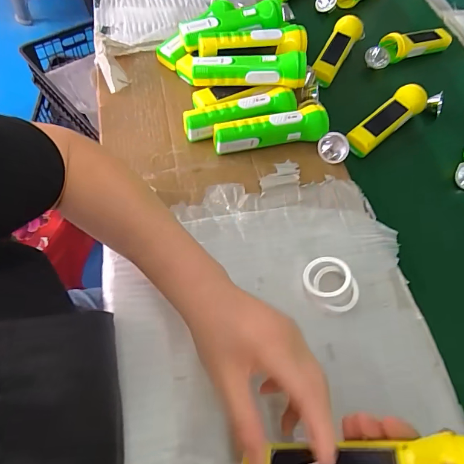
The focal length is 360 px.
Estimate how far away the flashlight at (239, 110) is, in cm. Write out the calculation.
Edges: (184, 128), (296, 97)
Real size ≈ 16.7 cm
Size in the image = √((296 - 184)² + (128 - 97)²) = 116 px
Depth = focal length · real size / size in the image = 360 · 16.7 / 116 = 51.8 cm
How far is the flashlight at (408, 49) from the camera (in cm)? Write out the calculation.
Edges: (364, 57), (449, 32)
Real size ≈ 16.0 cm
Size in the image = √((449 - 364)² + (57 - 32)²) = 89 px
Depth = focal length · real size / size in the image = 360 · 16.0 / 89 = 64.7 cm
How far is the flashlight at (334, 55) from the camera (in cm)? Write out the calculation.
Edges: (359, 18), (316, 81)
Real size ≈ 13.1 cm
Size in the image = √((359 - 316)² + (81 - 18)²) = 76 px
Depth = focal length · real size / size in the image = 360 · 13.1 / 76 = 62.1 cm
